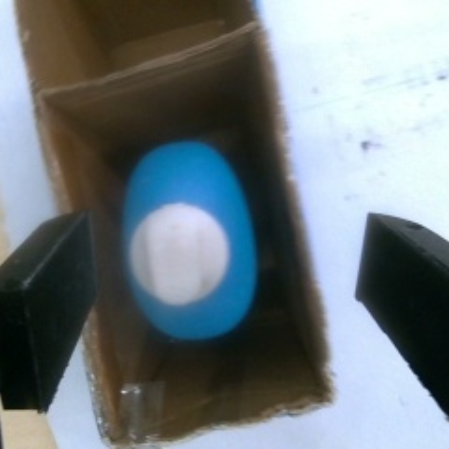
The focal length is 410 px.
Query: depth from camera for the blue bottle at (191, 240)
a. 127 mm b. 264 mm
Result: a
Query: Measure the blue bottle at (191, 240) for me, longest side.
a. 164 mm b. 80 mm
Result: b
